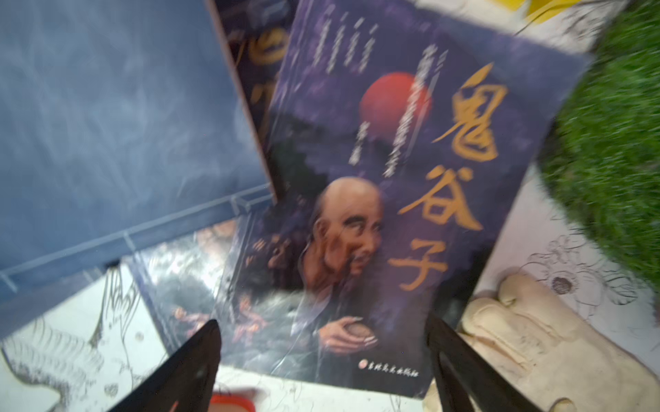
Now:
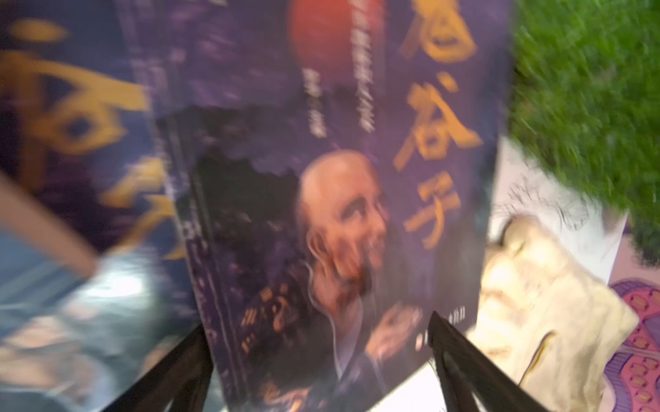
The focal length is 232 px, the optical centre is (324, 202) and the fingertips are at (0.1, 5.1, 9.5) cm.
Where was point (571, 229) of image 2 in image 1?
[613, 302]
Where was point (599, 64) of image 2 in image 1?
[646, 159]
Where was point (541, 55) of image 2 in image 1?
[588, 140]
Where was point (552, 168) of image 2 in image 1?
[594, 236]
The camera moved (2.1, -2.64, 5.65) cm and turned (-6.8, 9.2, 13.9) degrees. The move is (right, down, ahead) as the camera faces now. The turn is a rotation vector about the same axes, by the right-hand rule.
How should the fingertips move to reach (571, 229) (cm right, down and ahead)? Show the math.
Match in image 1: (613, 302)
Lens distortion: small
Corrected for the turn = (613, 302) rotated by (6.8, -9.2, -13.9) degrees = (537, 204)
Disparity in x = 537 - 571 = -34 px
Pixels from centre = 537 - 324 = 213 px
Depth = (focal length * move right - pixels from centre * move ahead) / disparity = (232 * 2.1 - 213 * 5.65) / (-34) = (487.2 - 1203.45) / (-34) = -716.25 / (-34) = 21.1 cm
Right of the camera ≈ 22.5 cm
Down from the camera ≈ 2.3 cm
From the fingertips = (right, down, depth) - fingertips = (22.5, 2.3, 21.1) - (0.1, 5.1, 9.5) = (22.4, -2.8, 11.6) cm
Between the fingers? no
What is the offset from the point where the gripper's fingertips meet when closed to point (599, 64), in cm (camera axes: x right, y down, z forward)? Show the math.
Match in image 1: (646, 159)
Lens distortion: small
Corrected for the turn = (646, 159) rotated by (6.8, -9.2, -13.9) degrees = (548, 77)
Disparity in x = 548 - 599 = -51 px
Pixels from centre = 548 - 324 = 224 px
Depth = (focal length * move right - pixels from centre * move ahead) / disparity = (232 * 2.1 - 224 * 5.65) / (-51) = (487.2 - 1265.6) / (-51) = -778.4 / (-51) = 15.3 cm
Right of the camera ≈ 18.2 cm
Down from the camera ≈ -8.4 cm
From the fingertips = (right, down, depth) - fingertips = (18.2, -8.4, 15.3) - (0.1, 5.1, 9.5) = (18.1, -13.5, 5.8) cm
Between the fingers? no
